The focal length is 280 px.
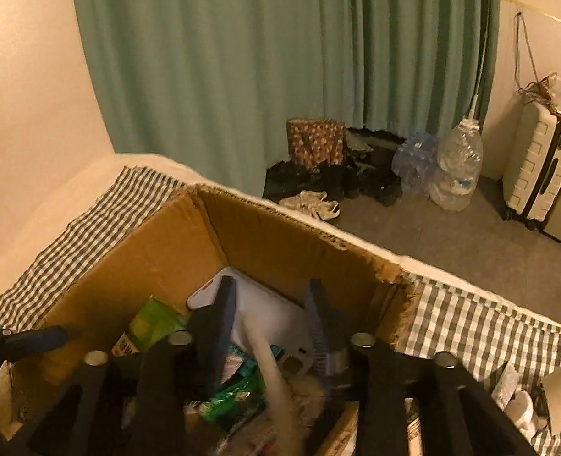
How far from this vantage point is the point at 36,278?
355 mm

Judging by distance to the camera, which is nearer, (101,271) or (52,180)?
(101,271)

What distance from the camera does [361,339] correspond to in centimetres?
8.4

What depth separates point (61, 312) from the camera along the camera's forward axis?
0.175 metres

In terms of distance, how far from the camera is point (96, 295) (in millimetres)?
205

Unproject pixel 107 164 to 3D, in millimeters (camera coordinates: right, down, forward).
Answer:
(-396, -141, 554)

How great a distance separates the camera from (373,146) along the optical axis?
5.526 feet

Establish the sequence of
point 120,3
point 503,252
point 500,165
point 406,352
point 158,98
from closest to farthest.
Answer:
point 406,352 < point 120,3 < point 158,98 < point 503,252 < point 500,165

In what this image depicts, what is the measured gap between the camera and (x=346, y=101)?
167.1 cm

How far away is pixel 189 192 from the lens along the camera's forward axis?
0.846ft

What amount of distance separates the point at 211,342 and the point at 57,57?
0.654m

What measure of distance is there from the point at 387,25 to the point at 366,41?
6.96 inches

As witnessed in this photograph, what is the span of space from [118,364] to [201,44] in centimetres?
89.3

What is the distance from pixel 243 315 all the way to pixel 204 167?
2.510 ft

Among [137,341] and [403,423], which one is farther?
[137,341]

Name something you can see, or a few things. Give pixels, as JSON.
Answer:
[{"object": "long white stick", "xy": [276, 386]}]

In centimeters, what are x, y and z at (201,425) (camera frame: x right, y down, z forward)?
(-7.0, 18.2, 20.6)

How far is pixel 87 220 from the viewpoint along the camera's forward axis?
1.471 ft
